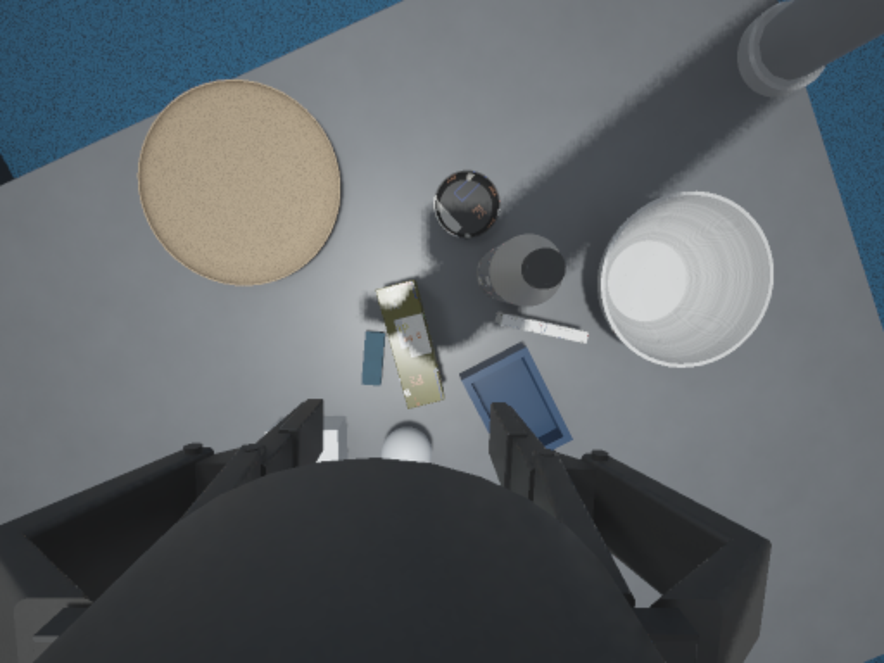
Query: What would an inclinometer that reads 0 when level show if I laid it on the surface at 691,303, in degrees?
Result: 56
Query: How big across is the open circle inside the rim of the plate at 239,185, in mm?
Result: 209
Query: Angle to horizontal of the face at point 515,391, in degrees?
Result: 0
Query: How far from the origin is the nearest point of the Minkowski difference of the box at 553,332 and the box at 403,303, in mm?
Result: 76
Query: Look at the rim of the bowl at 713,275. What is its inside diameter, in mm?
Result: 161
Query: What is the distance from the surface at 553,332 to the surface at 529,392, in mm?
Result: 85
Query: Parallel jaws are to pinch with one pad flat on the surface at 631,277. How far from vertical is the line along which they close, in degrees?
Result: 0
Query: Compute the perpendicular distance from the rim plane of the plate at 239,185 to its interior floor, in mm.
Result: 14
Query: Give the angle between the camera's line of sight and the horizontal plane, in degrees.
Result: 83
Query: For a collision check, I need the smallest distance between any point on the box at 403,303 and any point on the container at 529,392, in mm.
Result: 21
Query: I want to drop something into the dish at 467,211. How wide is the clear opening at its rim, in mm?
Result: 69
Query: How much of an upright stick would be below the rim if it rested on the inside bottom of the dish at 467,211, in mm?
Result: 17
